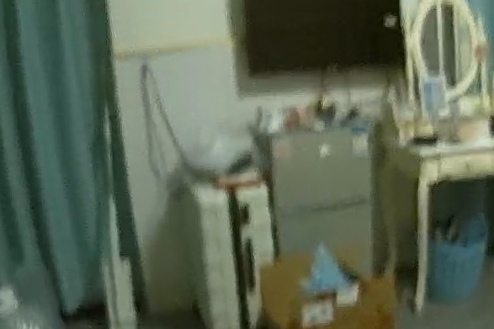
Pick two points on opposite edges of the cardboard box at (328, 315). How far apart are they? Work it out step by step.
Real span ≈ 45.8 cm
Endpoints: (265, 319), (393, 312)
Span in pixels = √((393 - 265)² + (319 - 312)²) = 128 px
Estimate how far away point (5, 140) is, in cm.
211.4
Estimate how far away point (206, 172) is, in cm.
196.1
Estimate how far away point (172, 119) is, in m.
2.18
